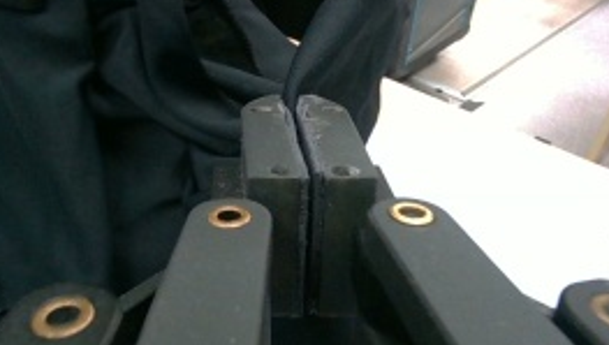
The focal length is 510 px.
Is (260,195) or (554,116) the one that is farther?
(554,116)

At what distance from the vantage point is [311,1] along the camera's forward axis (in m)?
1.437

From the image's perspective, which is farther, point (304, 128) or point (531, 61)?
point (531, 61)

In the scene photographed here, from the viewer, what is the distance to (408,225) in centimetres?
7.5

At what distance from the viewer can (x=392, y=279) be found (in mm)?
69

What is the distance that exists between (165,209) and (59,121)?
53 millimetres

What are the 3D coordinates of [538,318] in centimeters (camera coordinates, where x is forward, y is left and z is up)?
(5.8, -2.5, -1.6)

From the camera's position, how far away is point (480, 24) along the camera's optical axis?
238.4 cm

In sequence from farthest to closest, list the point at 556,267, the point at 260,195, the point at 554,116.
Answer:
1. the point at 554,116
2. the point at 556,267
3. the point at 260,195

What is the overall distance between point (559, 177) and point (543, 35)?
2.191 m

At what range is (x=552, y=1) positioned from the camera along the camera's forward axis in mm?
2680

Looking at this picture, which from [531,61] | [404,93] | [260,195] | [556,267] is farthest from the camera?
[531,61]

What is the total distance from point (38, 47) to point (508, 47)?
2.292 m

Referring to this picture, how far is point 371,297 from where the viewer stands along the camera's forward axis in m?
0.079

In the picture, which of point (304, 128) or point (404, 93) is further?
point (404, 93)

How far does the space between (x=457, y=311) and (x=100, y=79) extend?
164mm

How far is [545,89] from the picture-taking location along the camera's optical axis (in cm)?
192.3

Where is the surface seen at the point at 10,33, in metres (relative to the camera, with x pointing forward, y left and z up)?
(0.169, 0.106, 0.050)

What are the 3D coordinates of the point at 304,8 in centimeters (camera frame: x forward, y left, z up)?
(146.0, 0.3, 48.2)

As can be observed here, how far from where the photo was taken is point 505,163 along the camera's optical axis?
406 millimetres

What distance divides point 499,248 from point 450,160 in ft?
0.369

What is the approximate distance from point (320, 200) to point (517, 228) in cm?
26.7

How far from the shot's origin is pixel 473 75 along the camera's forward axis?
198.6 centimetres
